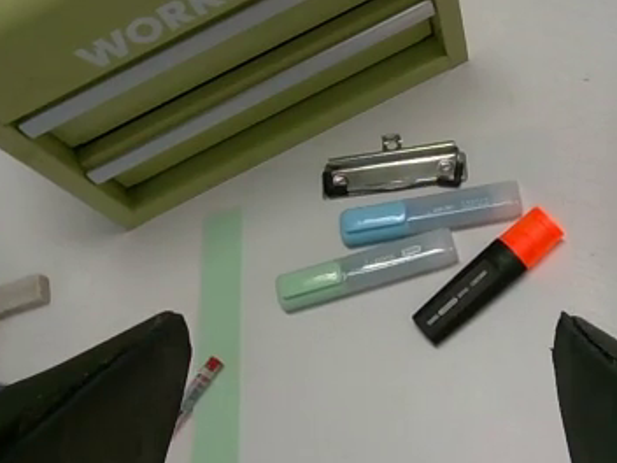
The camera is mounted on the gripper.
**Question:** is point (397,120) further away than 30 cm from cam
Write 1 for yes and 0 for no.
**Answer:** 1

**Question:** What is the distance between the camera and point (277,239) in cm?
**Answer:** 47.8

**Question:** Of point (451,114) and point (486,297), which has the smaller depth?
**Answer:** point (486,297)

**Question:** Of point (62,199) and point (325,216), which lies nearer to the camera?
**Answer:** point (325,216)

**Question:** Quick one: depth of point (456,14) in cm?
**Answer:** 43.7

